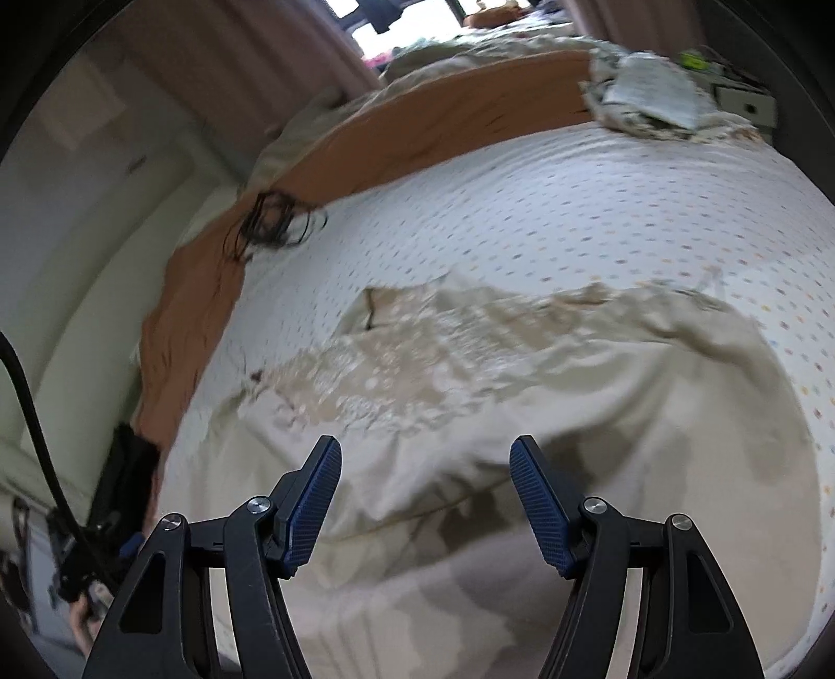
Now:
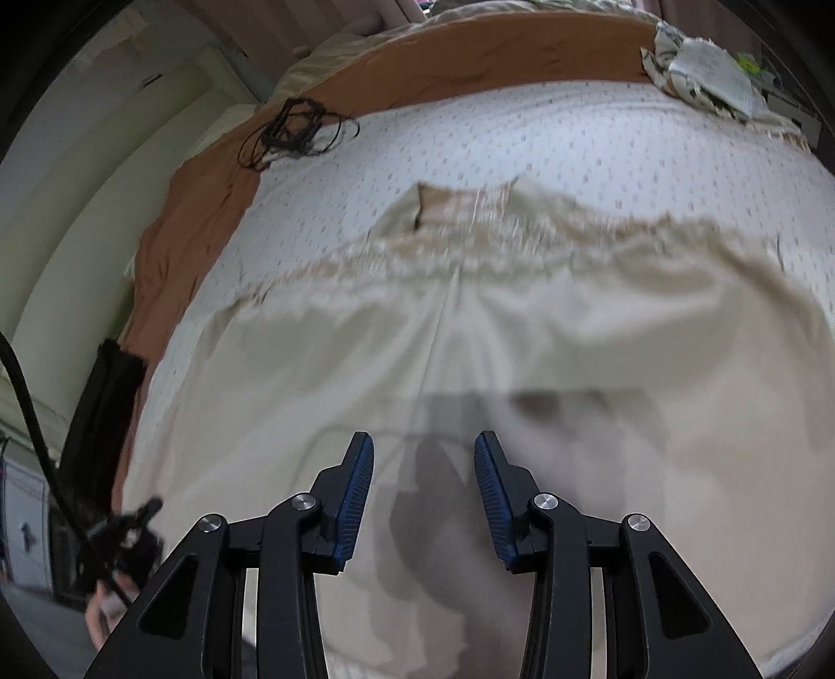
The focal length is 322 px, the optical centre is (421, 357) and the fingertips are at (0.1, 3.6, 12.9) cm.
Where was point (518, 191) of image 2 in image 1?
[447, 289]
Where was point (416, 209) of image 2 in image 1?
[366, 314]
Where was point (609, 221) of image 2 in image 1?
[535, 301]
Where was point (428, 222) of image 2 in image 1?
[378, 324]
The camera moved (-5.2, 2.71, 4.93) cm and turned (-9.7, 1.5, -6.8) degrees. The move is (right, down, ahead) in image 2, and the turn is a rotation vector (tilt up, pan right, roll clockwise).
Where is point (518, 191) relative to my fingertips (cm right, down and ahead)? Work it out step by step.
In image 1: (447, 289)
Lens distortion: too large to triangulate
Estimated depth ≈ 25.9 cm
Right of the camera ≈ 8.9 cm
Down from the camera ≈ -15.3 cm
From the fingertips = (right, down, depth) - fingertips = (8.9, -15.3, 25.9) - (0.1, 3.6, 12.9) = (8.8, -18.9, 13.0) cm
Would closing now pinch that exact spot? no
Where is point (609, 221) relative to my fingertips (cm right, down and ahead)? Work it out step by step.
In image 1: (535, 301)
Lens distortion: too large to triangulate
Estimated depth ≈ 21.4 cm
Right of the camera ≈ 15.4 cm
Down from the camera ≈ -11.1 cm
From the fingertips = (right, down, depth) - fingertips = (15.4, -11.1, 21.4) - (0.1, 3.6, 12.9) = (15.3, -14.7, 8.5) cm
Would closing now pinch that exact spot? no
